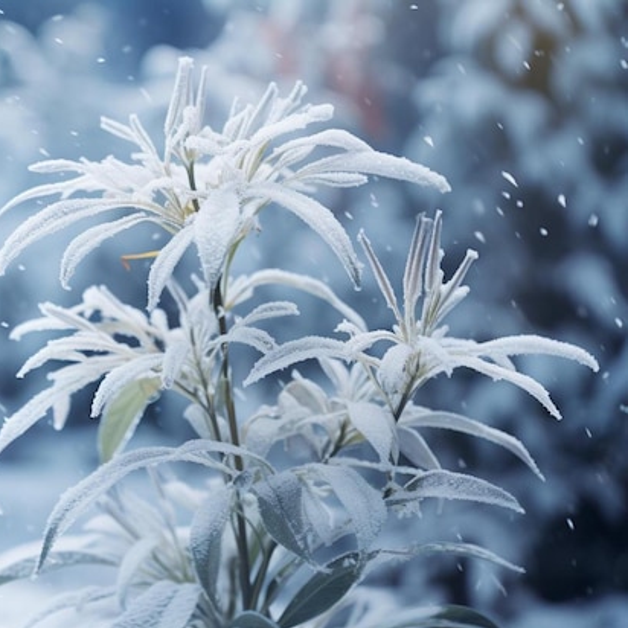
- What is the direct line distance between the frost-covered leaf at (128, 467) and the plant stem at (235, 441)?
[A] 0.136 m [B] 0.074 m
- B
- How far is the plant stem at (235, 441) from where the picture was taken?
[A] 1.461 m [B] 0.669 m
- B
